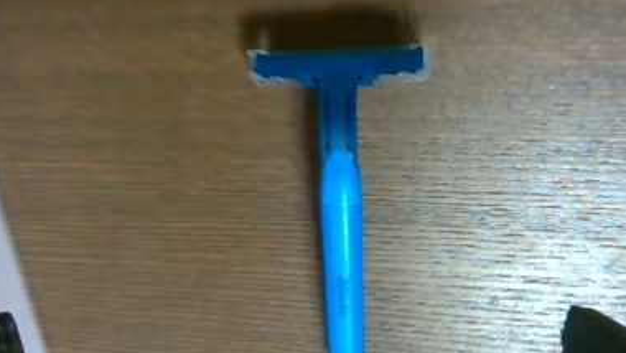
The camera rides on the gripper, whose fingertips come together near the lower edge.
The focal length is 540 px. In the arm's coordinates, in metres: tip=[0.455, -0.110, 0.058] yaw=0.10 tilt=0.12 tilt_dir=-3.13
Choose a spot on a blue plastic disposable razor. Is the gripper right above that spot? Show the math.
Blue plastic disposable razor: pixel (336, 71)
Going straight down, the gripper lands at: (306, 177)
Gap right in the image ≈ 0.008 m
Gap up in the image ≈ 0.035 m
Image right, in the arm's axes = (cos(yaw), sin(yaw)) = (cos(0.10), sin(0.10)) = (0.995, 0.100)
Image up, in the arm's axes = (-sin(yaw), cos(yaw)) = (-0.100, 0.995)
Move = gap right × image right + gap up × image up = 0.008 × (0.995, 0.100) + 0.035 × (-0.100, 0.995) = (0.004, 0.036) m
New position = tip + move = (0.455, -0.110) + (0.004, 0.036) = (0.459, -0.074) m
Distance to move = √(0.004² + 0.036²) = 0.036 m
Lined up (within 0.02 m)? 0.036 ≥ 0.02, so no
